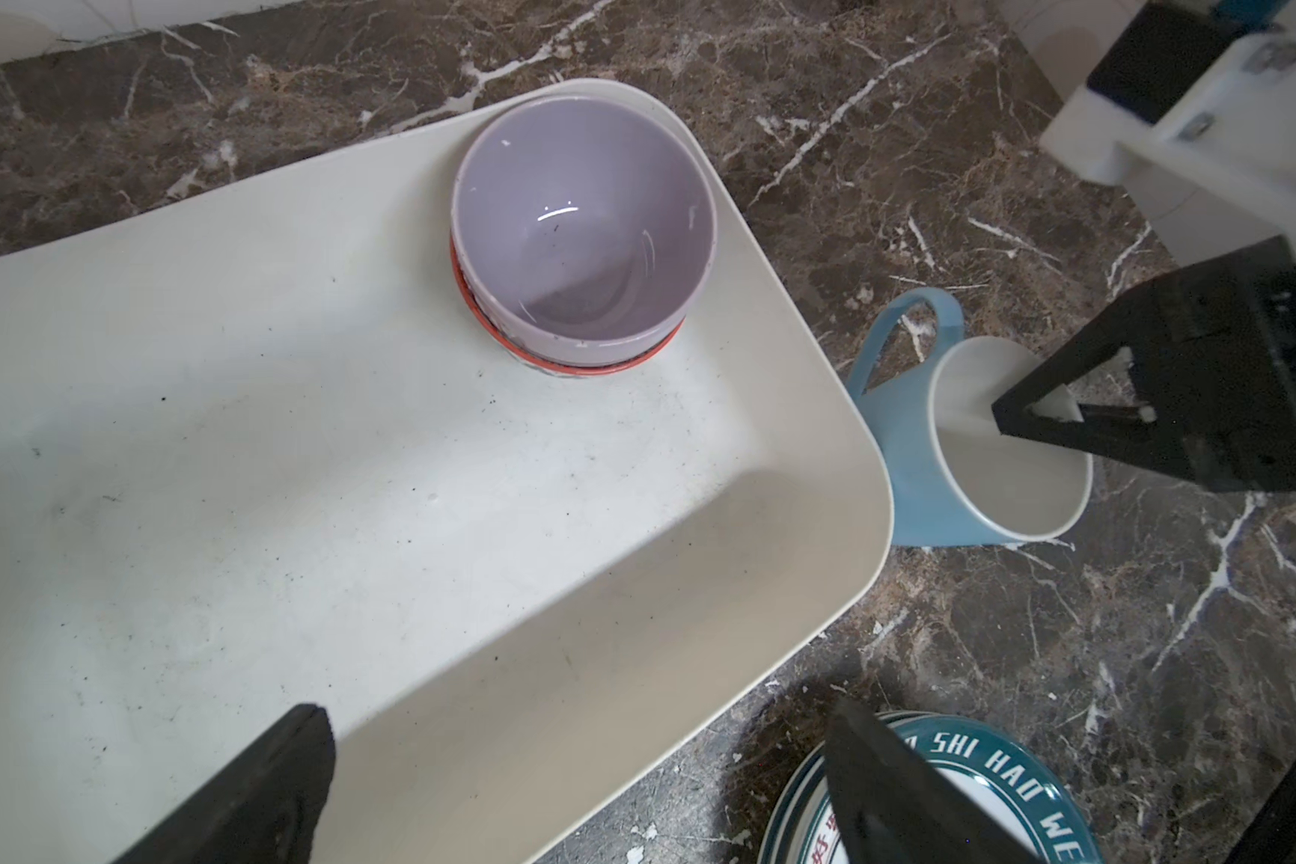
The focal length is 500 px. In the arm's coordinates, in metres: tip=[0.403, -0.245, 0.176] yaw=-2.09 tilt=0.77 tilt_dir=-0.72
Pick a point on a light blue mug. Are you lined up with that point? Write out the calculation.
Light blue mug: pixel (1026, 500)
Where the gripper would land, going straight down: (509, 658)
Error right in the picture ≈ 0.219 m
Error up in the picture ≈ 0.063 m
Picture right, in the arm's axes = (cos(yaw), sin(yaw)) = (cos(-2.09), sin(-2.09)) = (-0.496, -0.868)
Picture up, in the arm's axes = (-sin(yaw), cos(yaw)) = (0.868, -0.496)
Move = error right * picture right + error up * picture up = 0.219 * (-0.496, -0.868) + 0.063 * (0.868, -0.496) = (-0.054, -0.221) m
New position = tip + move = (0.403, -0.245) + (-0.054, -0.221) = (0.349, -0.466) m
Distance to move = sqrt((-0.054)^2 + (-0.221)^2) = 0.228 m
Lined up (within 0.02 m)? 0.228 >= 0.02, so no
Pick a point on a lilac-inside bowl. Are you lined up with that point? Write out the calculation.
Lilac-inside bowl: pixel (581, 210)
Where the gripper would land, going straight down: (509, 658)
Error right in the picture ≈ 0.027 m
Error up in the picture ≈ 0.203 m
Picture right, in the arm's axes = (cos(yaw), sin(yaw)) = (cos(-2.09), sin(-2.09)) = (-0.496, -0.868)
Picture up, in the arm's axes = (-sin(yaw), cos(yaw)) = (0.868, -0.496)
Move = error right * picture right + error up * picture up = 0.027 * (-0.496, -0.868) + 0.203 * (0.868, -0.496) = (0.163, -0.124) m
New position = tip + move = (0.403, -0.245) + (0.163, -0.124) = (0.566, -0.369) m
Distance to move = sqrt(0.163^2 + (-0.124)^2) = 0.205 m
Lined up (within 0.02 m)? 0.205 >= 0.02, so no
